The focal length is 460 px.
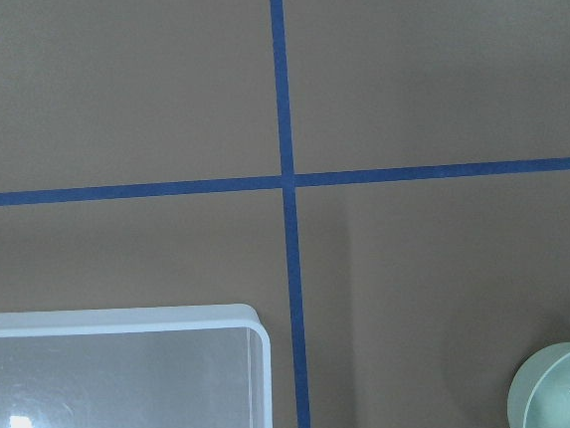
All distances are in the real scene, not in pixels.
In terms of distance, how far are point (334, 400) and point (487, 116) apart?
25.1 centimetres

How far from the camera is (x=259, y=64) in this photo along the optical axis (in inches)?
14.19

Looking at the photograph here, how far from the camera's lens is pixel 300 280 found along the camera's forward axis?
0.359 metres

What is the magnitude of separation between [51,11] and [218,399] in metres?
0.328

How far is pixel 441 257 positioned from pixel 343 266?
0.250 feet

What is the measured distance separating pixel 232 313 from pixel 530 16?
13.03 inches

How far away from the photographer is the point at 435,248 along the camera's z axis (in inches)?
14.31

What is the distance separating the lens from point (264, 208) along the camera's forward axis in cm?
35.9

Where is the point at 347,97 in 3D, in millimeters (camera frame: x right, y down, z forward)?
(49, -92, 363)

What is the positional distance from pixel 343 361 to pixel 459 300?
0.102 m

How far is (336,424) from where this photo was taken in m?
0.358

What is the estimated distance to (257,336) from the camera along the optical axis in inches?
13.26

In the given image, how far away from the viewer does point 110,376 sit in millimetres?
350

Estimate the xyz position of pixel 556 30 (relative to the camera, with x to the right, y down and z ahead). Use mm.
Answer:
(217, -147, 370)

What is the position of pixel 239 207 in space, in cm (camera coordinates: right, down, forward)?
(-3.6, -0.5, 35.8)

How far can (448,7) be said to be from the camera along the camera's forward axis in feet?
1.205

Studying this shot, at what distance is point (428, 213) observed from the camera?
364mm
